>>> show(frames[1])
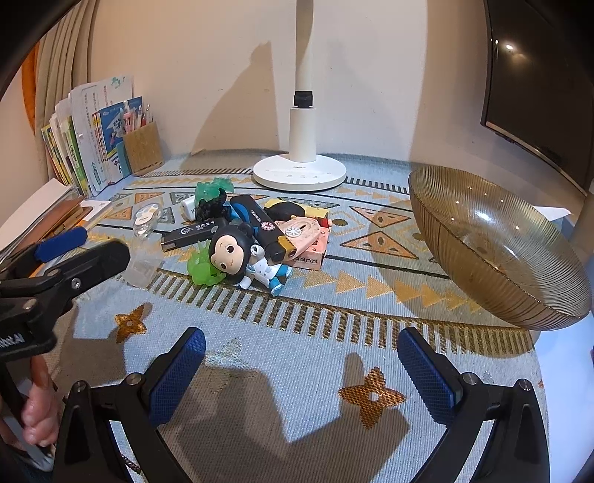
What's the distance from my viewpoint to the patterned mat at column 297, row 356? 14.6 cm
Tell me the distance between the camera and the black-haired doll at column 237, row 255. 16.4 cm
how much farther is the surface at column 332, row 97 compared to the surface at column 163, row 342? 20.3 cm
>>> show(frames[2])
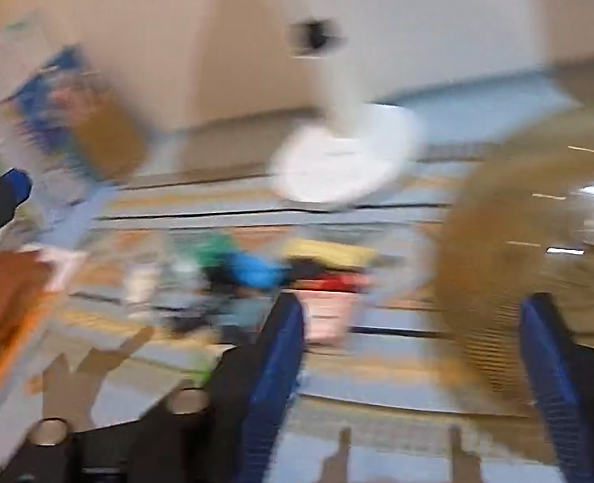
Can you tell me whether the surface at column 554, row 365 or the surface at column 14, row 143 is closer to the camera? The surface at column 554, row 365
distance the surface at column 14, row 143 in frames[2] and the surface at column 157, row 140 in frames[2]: 24.0 cm
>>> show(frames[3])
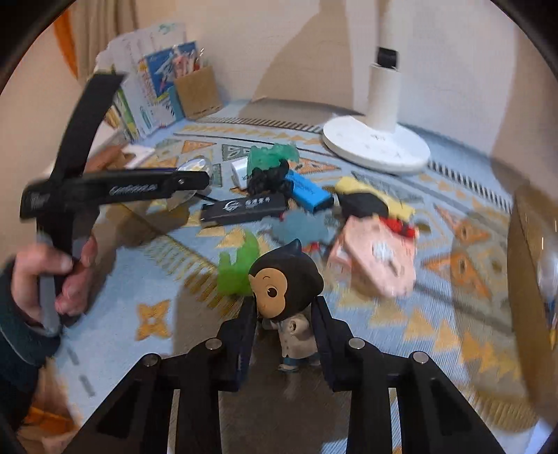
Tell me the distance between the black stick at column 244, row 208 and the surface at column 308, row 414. 16.6 cm
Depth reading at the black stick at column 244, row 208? 18.5 cm
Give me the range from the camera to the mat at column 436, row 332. 11.5 cm
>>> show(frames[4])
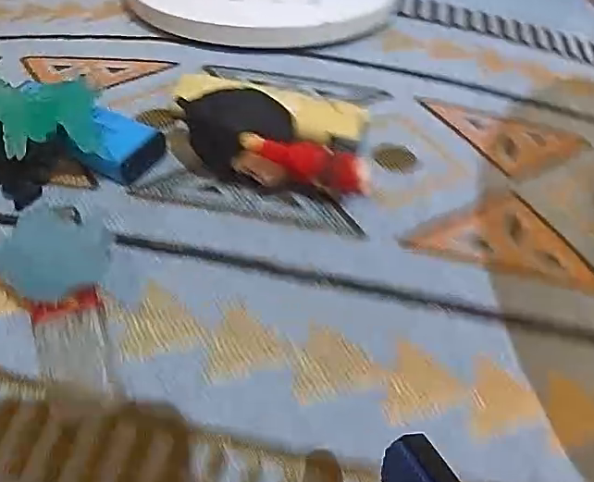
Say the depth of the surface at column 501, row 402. 16.1 cm
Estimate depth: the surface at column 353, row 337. 17.2 cm
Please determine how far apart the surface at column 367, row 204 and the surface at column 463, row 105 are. 8.5 cm
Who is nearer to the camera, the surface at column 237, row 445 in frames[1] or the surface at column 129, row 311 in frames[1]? The surface at column 237, row 445 in frames[1]
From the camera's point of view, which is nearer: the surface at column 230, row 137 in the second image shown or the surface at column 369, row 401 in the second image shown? The surface at column 369, row 401 in the second image shown
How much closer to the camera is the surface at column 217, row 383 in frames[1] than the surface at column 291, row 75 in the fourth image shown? 12.8 cm
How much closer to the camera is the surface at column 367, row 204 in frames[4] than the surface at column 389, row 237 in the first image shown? 4.1 cm
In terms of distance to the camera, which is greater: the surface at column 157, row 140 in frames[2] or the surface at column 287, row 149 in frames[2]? The surface at column 157, row 140 in frames[2]
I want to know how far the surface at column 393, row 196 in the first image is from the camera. 32.8 cm
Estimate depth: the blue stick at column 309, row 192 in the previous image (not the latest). 18.9 cm
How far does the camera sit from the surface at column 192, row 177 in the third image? 17.5 cm
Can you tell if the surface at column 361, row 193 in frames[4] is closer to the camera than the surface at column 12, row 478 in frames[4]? No
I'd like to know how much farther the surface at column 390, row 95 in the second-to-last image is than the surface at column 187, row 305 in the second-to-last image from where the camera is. 6.3 cm
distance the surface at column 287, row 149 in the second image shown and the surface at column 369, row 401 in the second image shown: 31.9 cm
